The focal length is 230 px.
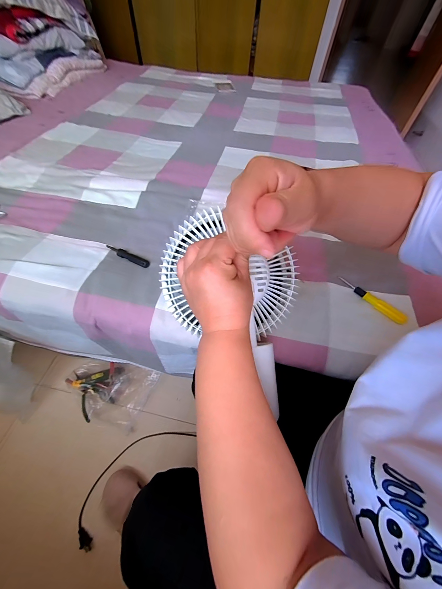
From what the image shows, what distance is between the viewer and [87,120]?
0.933 m

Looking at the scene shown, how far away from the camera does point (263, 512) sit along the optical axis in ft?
0.493

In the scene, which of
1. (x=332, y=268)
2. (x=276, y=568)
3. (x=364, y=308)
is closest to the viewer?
(x=276, y=568)

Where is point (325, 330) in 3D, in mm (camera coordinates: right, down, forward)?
(197, 68, 429)

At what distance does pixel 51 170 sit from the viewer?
70.8cm

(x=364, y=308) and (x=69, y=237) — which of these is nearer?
(x=364, y=308)

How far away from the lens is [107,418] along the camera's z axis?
67.3cm

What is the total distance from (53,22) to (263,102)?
1.041 metres

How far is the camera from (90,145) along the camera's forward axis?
2.695ft

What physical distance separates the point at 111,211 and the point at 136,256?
20.0cm

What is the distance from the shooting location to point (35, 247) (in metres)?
0.521

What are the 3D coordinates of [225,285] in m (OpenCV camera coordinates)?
(0.004, -0.009, 0.217)

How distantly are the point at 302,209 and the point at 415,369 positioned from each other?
0.615 ft

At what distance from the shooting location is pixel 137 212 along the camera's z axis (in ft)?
2.014

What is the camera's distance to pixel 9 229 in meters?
0.557

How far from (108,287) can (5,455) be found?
0.614 m

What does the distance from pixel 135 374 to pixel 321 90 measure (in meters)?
1.798

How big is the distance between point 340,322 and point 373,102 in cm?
143.3

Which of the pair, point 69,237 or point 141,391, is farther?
point 141,391

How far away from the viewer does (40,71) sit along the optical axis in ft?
3.410

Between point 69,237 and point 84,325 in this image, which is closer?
point 84,325

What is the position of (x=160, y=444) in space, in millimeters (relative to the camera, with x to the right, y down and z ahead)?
(-177, 436, 664)

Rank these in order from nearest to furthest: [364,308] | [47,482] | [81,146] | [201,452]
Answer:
[201,452], [364,308], [47,482], [81,146]
